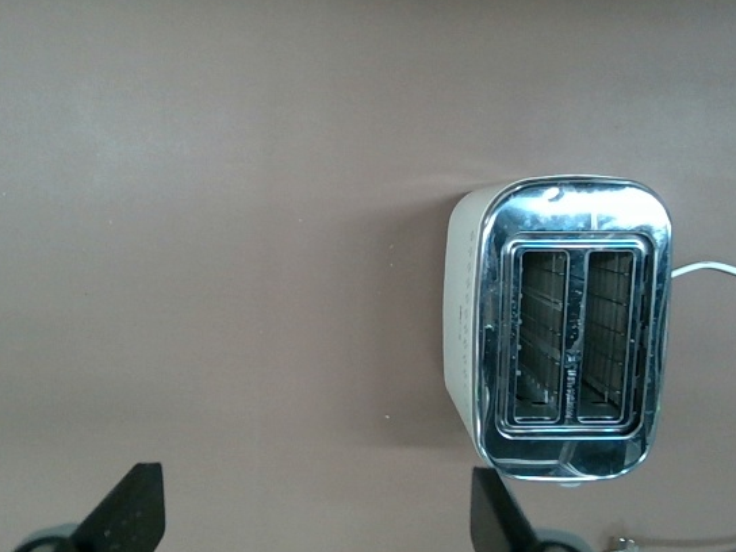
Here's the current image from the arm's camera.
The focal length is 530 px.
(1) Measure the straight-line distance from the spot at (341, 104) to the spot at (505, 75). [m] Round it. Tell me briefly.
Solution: approx 0.18 m
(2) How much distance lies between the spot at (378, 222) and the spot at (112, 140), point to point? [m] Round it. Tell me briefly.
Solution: About 0.31 m, straight-line.
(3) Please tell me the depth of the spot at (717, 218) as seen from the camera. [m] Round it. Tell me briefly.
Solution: Roughly 0.59 m from the viewpoint.
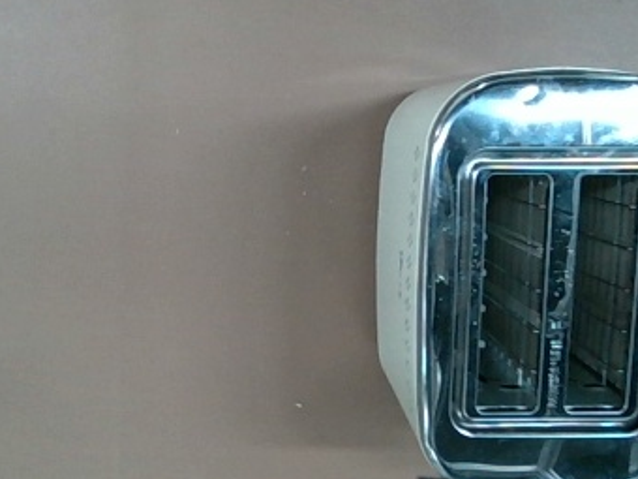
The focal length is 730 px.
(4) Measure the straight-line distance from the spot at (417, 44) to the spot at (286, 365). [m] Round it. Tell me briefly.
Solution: approx 0.28 m
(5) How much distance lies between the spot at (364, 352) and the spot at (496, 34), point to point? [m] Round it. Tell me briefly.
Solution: About 0.27 m, straight-line.
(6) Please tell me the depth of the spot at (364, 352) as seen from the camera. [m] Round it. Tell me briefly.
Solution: Roughly 0.61 m from the viewpoint.
